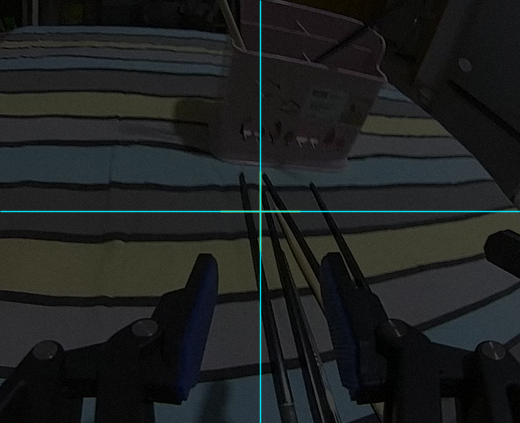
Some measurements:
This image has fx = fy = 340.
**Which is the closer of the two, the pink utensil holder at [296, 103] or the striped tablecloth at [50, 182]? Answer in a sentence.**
The striped tablecloth is closest.

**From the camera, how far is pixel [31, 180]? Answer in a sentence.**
That's 23.9 centimetres.

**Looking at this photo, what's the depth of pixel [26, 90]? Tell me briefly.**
Depth: 31.6 centimetres.

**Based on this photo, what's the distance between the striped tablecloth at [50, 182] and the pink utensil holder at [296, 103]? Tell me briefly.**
22.3 centimetres or so.

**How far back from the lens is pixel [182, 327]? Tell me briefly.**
8.3 centimetres from the camera.

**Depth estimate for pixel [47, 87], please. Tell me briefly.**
About 32.8 centimetres from the camera.

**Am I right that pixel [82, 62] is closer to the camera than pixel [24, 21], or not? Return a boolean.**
true

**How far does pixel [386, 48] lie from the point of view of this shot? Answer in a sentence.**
It's 331.3 centimetres away.

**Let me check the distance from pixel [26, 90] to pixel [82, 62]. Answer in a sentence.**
It's about 9.6 centimetres.

